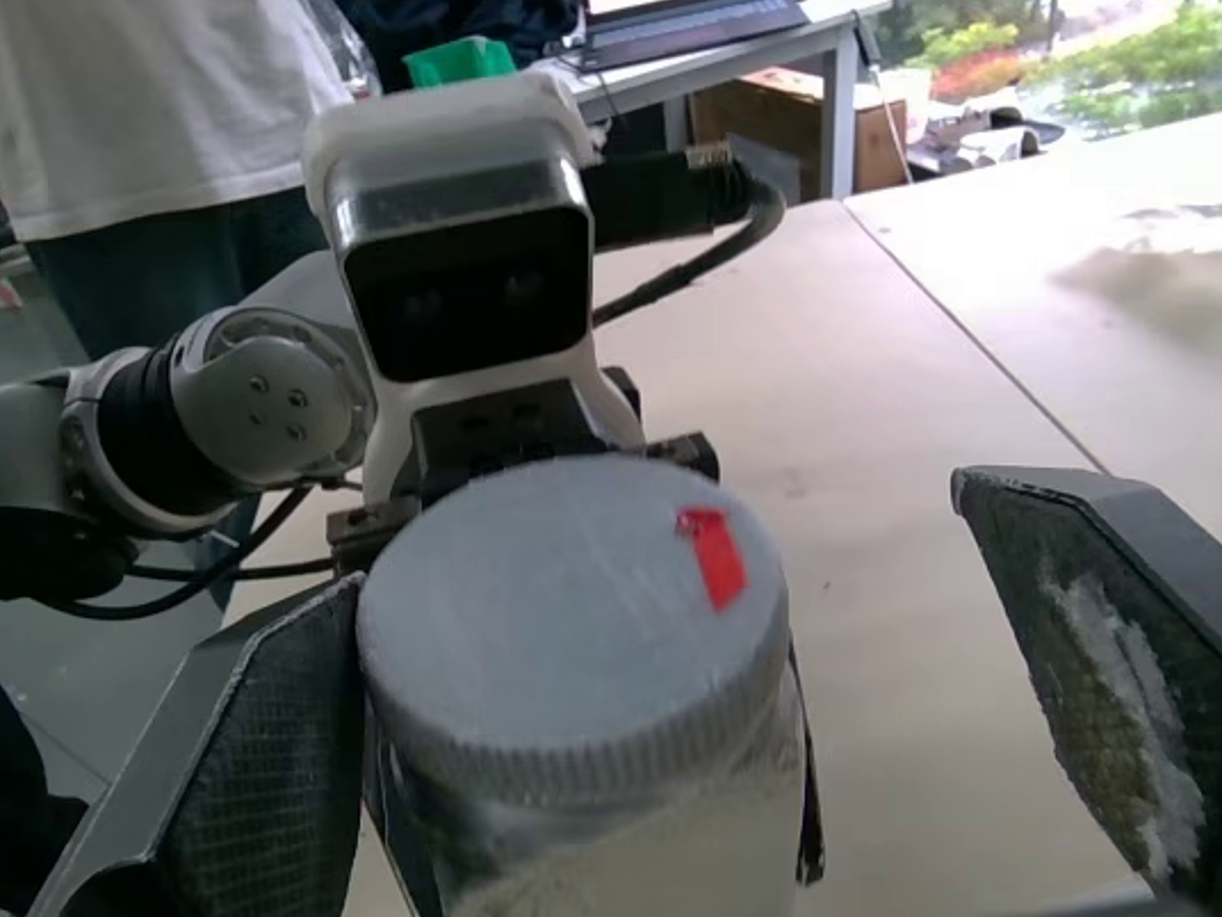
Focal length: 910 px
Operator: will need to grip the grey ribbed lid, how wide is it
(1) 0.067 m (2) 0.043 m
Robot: (2) 0.043 m
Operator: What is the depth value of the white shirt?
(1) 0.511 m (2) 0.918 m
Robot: (2) 0.918 m
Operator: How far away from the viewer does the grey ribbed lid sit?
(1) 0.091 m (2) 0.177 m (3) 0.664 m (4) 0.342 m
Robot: (1) 0.091 m
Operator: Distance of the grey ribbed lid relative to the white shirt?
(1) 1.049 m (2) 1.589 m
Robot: (1) 1.049 m
